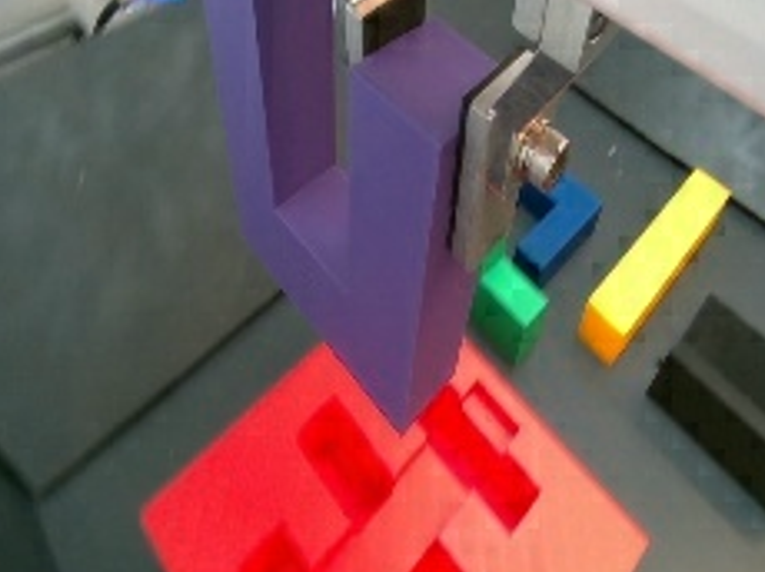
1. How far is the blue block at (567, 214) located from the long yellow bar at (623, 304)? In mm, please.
It comes to 93 millimeters.
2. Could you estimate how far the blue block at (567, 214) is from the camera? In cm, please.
The camera is 50.4 centimeters from the blue block at (567, 214).
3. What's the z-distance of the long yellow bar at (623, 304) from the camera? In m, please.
0.443 meters or so.
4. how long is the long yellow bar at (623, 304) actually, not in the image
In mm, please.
200 millimeters end to end.
